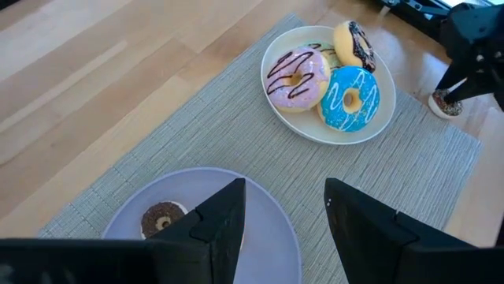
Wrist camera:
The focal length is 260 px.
Q: how far is the lilac plate located at x=260, y=237 away from the gripper tips
A: Around 18.2 cm to the lilac plate located at x=260, y=237.
Q: remaining gripper advance to the chocolate-iced donut located at x=353, y=42?
A: Still 25.7 cm.
Q: Give me the fingertip distance to the blue donut located at x=350, y=97.
A: 25.2 cm from the fingertips.
Q: I want to know the distance between the gripper fingertips and the pink donut located at x=297, y=78.
A: Around 24.0 cm to the pink donut located at x=297, y=78.
Q: For the fingers to point straight at the chocolate-iced donut located at x=353, y=42, how much horizontal and vertical travel is needed?
A: Slide 11.8 cm to the right and 6.7 cm up.
Q: Distance of the white plate located at x=315, y=128 from the gripper fingertips?
A: Close to 23.6 cm.
